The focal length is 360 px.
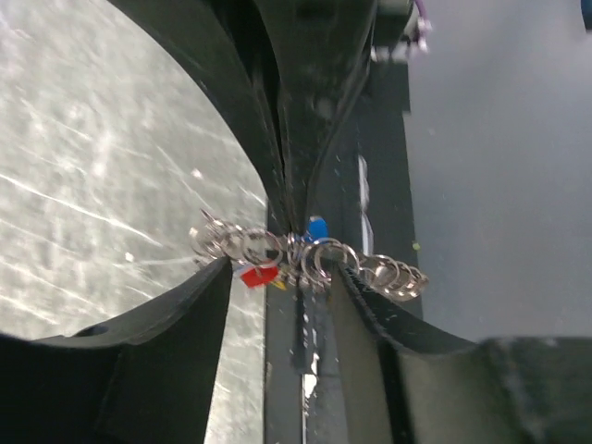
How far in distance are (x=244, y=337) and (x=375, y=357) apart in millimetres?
294

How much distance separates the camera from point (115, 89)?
394mm

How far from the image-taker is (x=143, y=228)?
362mm

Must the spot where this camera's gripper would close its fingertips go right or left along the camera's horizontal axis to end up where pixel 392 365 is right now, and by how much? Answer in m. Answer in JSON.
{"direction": "right", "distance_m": 0.021}

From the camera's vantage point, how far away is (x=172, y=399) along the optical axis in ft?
0.270

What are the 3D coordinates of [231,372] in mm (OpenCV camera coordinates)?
(-59, 138, 337)

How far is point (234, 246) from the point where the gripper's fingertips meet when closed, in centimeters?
4.7

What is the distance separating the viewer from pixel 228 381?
0.335 meters

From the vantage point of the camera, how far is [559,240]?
378mm

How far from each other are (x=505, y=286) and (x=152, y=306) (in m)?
0.372

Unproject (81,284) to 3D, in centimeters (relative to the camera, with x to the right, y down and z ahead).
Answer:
(-20.6, 5.8, 34.7)

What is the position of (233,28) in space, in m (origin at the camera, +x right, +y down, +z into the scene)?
(-0.013, -0.041, 0.075)

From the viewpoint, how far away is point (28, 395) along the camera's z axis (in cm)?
4.3

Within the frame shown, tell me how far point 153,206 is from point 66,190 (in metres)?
0.091

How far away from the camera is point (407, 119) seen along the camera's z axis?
39.9 centimetres

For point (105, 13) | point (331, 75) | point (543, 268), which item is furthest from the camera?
point (105, 13)

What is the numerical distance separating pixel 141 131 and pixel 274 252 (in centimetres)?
27.6

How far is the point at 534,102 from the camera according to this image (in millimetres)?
413

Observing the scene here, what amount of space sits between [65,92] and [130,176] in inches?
4.89

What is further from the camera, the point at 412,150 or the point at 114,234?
the point at 412,150

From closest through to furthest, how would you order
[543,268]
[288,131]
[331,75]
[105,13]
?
[331,75] < [288,131] < [543,268] < [105,13]

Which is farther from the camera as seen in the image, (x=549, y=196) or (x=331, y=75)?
(x=549, y=196)

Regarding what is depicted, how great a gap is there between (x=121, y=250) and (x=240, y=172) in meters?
0.141

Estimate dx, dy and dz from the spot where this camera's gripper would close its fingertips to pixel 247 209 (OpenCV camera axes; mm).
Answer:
(-43, -33, 223)

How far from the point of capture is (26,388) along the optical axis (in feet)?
0.140

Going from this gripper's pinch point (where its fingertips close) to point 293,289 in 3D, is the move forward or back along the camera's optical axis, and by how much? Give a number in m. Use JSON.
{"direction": "forward", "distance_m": 0.209}

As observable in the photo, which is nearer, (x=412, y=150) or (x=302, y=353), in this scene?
(x=302, y=353)
